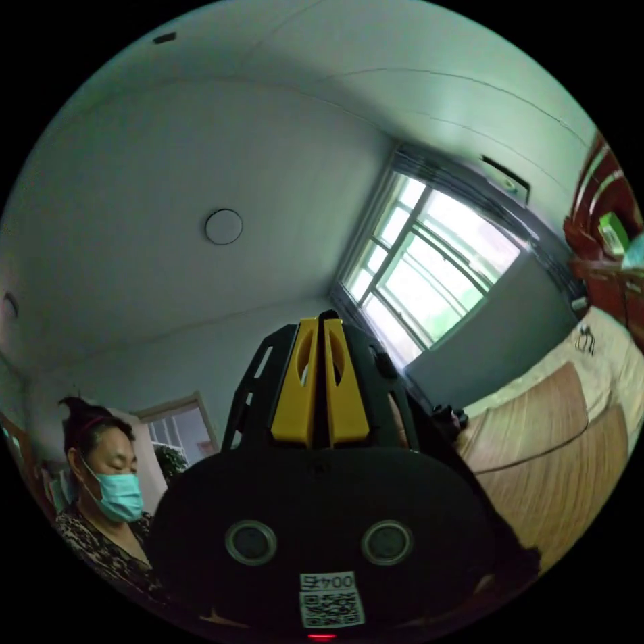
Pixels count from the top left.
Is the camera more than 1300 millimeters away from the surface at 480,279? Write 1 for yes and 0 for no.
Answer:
1
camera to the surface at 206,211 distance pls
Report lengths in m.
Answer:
1.781
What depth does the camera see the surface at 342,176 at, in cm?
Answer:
223.5
